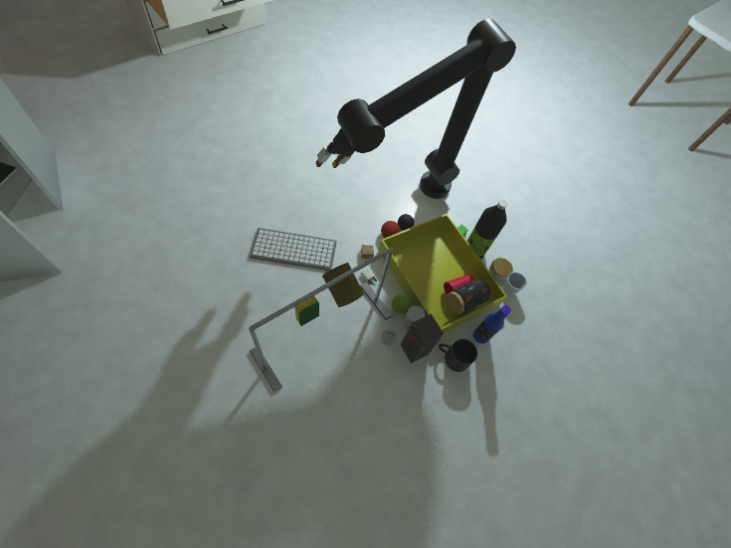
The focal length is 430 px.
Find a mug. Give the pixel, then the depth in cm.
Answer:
[343,286], 121.1 cm

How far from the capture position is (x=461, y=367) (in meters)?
1.398

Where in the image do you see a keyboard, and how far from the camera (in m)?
(293, 249), 1.588 m

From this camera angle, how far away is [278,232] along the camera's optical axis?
1.620 meters

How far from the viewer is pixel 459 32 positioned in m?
2.399

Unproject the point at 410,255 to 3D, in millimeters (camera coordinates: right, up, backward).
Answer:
(173, 72, -1644)

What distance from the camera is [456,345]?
1459 mm

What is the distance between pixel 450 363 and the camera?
1423mm

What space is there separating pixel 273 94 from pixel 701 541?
2.301 metres

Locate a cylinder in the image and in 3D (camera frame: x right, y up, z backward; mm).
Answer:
[413, 316], at (161, -145, -1435)

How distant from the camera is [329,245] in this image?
5.289 feet

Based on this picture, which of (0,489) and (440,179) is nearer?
(0,489)

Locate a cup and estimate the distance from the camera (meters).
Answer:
[516,282], 1.593 meters

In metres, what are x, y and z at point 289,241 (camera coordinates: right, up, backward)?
(-0.283, 0.122, -1.603)

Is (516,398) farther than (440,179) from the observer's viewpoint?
No

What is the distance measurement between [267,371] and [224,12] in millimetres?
1509

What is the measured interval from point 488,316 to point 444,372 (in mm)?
242

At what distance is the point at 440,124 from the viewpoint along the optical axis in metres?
2.016

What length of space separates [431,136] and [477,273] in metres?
0.736

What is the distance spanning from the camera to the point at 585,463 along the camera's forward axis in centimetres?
134.1

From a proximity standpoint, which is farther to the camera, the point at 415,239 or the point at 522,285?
the point at 415,239
